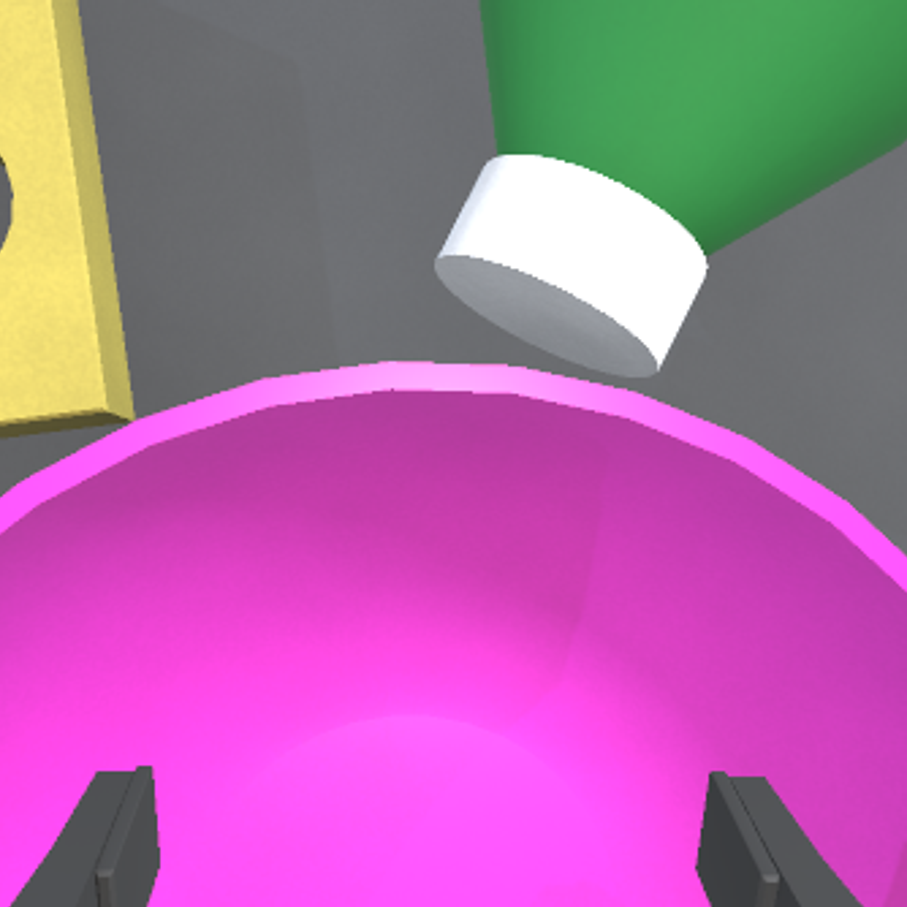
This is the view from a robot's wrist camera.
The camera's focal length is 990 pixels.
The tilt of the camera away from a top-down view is 8°.
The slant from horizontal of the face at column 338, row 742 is 0°.
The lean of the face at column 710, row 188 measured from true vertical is 45°.
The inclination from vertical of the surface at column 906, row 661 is 23°.
